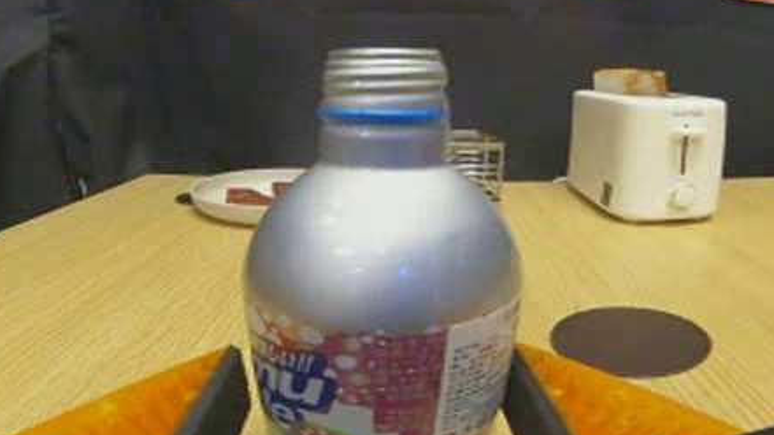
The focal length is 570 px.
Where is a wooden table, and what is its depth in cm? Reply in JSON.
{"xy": [7, 311], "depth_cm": 33.9}
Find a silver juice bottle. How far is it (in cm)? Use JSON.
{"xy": [379, 328], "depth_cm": 11.5}
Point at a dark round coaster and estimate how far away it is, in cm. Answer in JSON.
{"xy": [630, 342], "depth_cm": 28.8}
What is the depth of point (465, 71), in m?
0.82
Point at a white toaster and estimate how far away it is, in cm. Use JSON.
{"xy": [645, 153], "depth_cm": 50.0}
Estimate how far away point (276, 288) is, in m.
0.12
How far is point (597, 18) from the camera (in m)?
0.77
